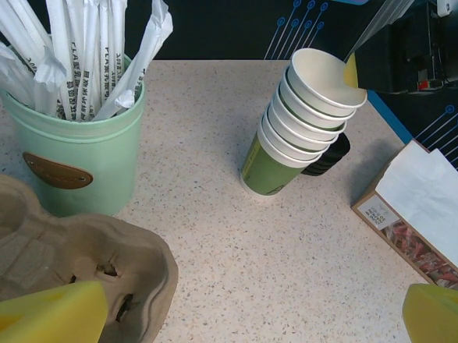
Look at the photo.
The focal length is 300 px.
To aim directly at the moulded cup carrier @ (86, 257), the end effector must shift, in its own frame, down.
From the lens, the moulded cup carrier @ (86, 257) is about 257 mm away.
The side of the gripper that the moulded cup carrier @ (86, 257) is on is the left.
